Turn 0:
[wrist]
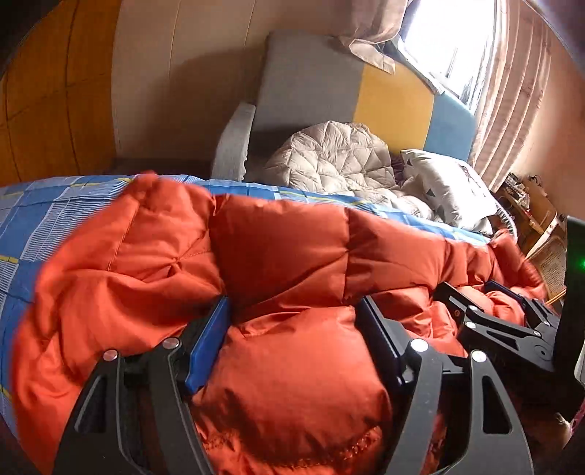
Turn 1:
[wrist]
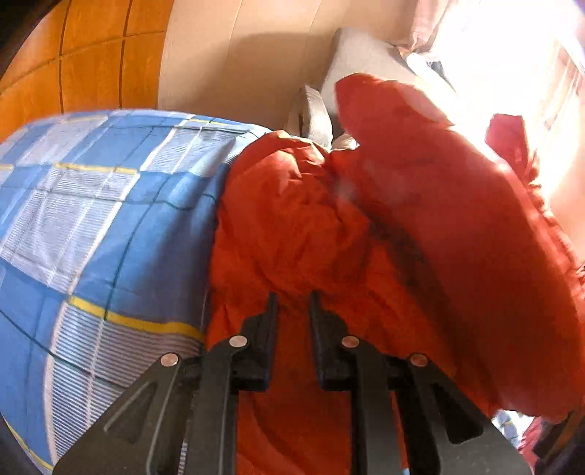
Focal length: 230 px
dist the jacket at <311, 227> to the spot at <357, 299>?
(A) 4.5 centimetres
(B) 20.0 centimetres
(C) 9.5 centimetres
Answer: A
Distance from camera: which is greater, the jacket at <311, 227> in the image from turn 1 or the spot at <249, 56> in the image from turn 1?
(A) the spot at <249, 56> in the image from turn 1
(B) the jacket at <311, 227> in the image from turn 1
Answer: A
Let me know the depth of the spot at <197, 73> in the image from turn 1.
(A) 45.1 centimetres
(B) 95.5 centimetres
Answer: B
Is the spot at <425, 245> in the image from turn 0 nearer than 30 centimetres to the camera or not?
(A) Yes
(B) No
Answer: A
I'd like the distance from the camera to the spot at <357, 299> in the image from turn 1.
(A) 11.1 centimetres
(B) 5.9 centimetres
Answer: A
